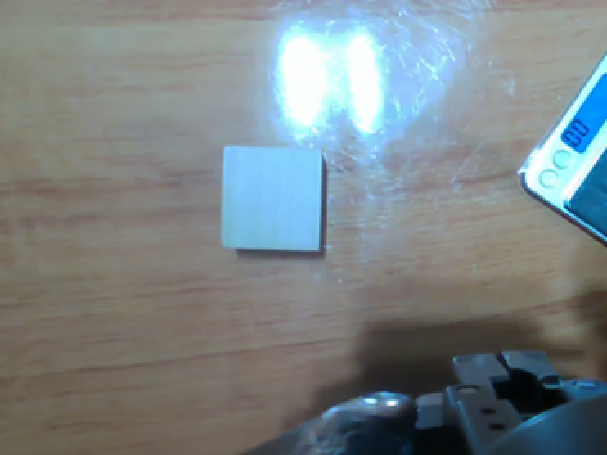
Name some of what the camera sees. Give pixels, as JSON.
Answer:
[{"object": "block", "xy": [274, 202]}]

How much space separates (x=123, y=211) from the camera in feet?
1.04

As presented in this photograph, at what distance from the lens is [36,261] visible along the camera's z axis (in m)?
0.32

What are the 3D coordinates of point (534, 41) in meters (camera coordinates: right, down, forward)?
(0.099, -0.080, 0.309)

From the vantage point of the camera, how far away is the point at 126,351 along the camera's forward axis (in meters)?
0.32

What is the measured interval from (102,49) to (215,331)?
12.7 centimetres

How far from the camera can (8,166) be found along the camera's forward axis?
0.32 m

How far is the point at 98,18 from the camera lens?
319 mm

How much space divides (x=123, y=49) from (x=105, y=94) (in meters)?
0.02

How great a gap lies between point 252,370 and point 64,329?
0.261 feet

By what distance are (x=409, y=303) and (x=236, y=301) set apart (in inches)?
2.88

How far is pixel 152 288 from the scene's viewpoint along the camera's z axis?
0.32 m

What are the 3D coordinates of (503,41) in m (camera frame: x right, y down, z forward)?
(0.085, -0.080, 0.310)

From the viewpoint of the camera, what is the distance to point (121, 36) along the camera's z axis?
0.32 m

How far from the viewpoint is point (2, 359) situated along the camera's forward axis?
1.058 ft
